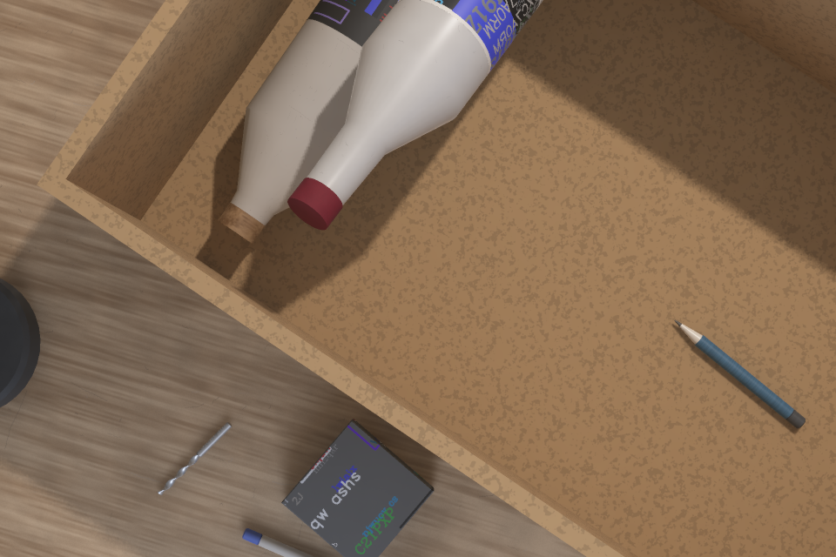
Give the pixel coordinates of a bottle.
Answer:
(408, 89)

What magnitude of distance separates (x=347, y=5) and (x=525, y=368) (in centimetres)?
29.8

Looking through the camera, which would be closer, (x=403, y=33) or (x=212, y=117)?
(x=403, y=33)

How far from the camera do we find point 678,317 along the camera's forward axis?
1.006m

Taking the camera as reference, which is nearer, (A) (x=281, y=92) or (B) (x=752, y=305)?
(A) (x=281, y=92)

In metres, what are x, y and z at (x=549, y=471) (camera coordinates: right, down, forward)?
(0.098, 0.144, 0.998)

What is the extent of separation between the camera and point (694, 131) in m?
1.016

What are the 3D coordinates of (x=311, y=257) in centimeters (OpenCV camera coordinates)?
(-8.1, -1.6, 100.9)

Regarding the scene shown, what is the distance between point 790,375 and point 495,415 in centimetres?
22.3

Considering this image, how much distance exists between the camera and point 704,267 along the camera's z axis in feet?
3.311

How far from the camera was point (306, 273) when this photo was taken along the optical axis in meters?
1.008

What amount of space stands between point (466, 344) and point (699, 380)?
0.177 meters

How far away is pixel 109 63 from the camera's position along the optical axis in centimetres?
102.2

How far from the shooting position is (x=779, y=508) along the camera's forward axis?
3.270 feet

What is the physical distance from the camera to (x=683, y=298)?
3.305 feet

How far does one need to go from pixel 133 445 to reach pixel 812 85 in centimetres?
58.1

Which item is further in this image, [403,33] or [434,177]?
[434,177]

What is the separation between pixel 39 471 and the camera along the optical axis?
100.0 cm
